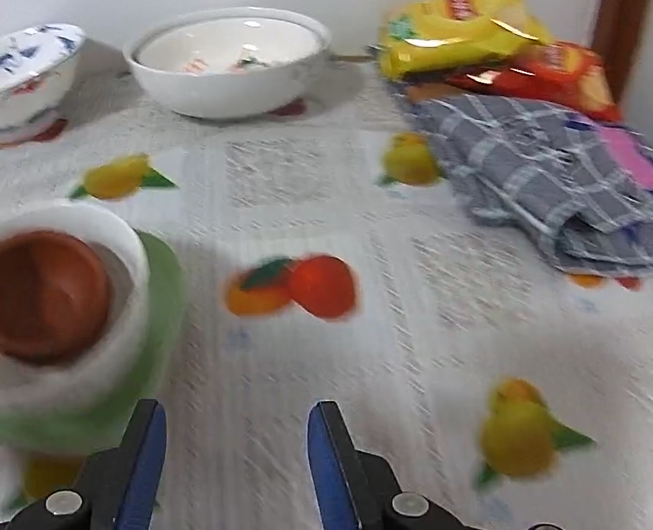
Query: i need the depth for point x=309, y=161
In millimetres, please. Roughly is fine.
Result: Maybe 390 mm.
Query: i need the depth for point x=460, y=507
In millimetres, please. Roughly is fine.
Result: Maybe 214 mm.
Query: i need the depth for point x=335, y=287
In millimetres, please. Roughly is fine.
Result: Maybe 304 mm.
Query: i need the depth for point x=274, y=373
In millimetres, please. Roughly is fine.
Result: Maybe 259 mm.
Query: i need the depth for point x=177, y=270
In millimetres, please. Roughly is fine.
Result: Maybe 252 mm.
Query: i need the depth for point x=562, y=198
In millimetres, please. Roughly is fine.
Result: Maybe 288 mm.
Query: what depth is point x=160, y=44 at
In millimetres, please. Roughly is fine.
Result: Its depth is about 447 mm.
